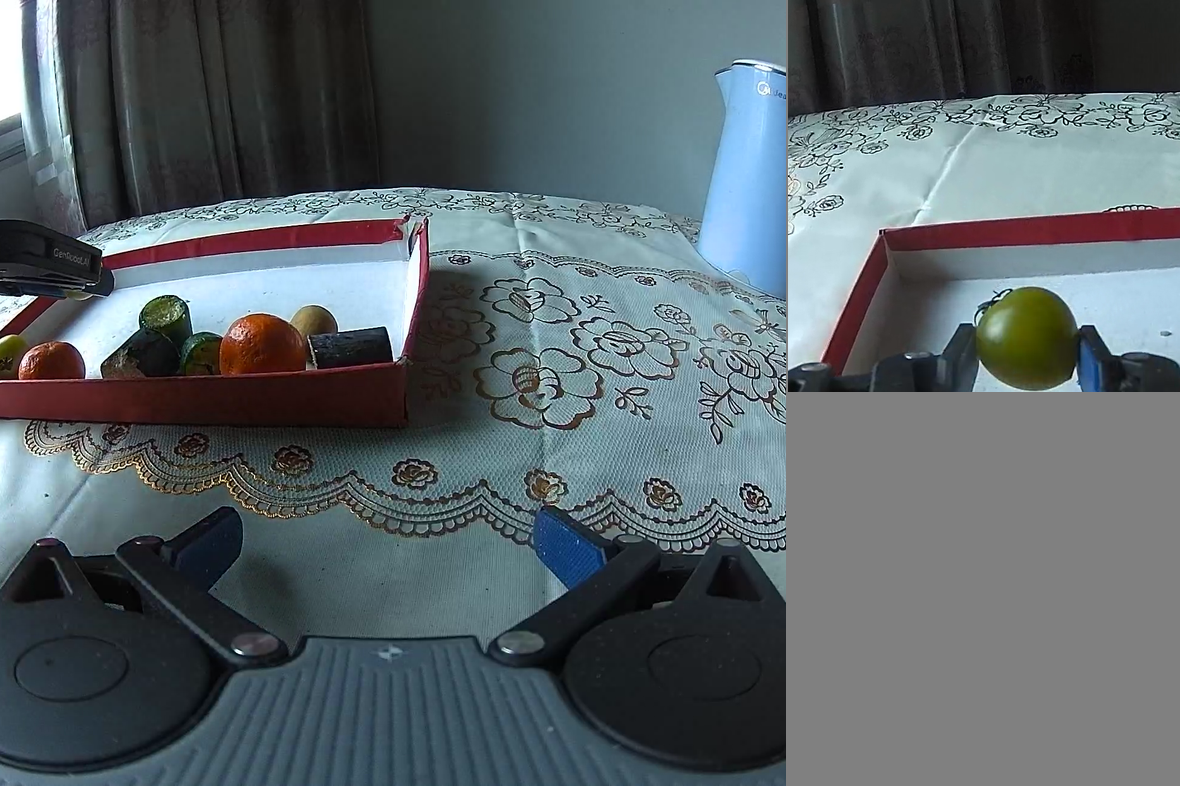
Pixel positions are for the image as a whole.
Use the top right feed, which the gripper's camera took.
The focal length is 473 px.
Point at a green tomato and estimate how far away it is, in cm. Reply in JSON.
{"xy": [1027, 338], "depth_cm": 13.5}
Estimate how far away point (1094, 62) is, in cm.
118.6
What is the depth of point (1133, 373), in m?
0.100
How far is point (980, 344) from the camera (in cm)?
14.0
